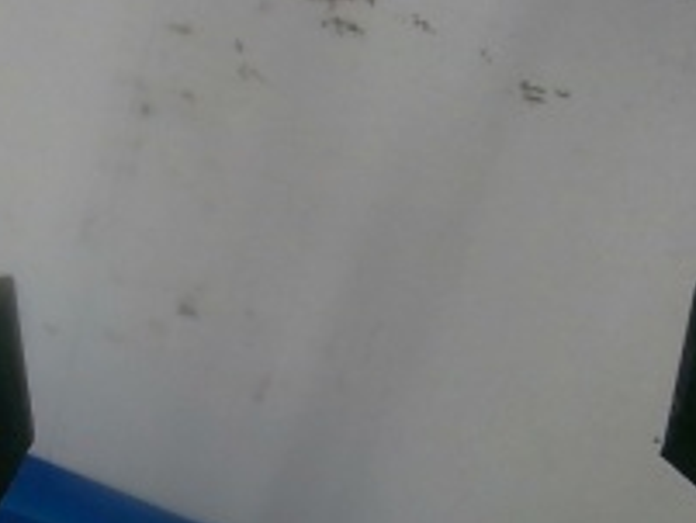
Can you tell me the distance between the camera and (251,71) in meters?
0.270

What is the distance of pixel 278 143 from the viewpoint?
0.272 meters

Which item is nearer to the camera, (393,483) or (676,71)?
(676,71)

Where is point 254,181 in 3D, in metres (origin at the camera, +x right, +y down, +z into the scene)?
(-0.035, -0.029, 0.274)

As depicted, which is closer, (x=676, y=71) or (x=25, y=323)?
(x=676, y=71)

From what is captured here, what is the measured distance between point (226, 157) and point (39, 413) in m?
0.129

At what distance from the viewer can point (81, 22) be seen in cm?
27.6

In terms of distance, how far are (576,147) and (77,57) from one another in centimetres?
18.2

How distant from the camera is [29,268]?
0.287m

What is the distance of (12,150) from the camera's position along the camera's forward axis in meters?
0.283

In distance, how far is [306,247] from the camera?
274 mm

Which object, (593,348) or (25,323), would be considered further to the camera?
(25,323)

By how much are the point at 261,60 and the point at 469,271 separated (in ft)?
0.344

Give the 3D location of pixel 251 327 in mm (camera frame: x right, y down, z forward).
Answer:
(-37, 25, 279)

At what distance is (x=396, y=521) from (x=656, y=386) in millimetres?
103

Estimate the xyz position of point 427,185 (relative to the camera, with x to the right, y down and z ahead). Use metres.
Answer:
(0.027, -0.026, 0.267)

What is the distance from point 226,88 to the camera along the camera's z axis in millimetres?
272

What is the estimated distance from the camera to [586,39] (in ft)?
0.845

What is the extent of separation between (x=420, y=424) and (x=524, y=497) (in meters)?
0.045

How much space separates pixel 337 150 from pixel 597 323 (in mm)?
107

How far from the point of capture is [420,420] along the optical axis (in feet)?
0.902
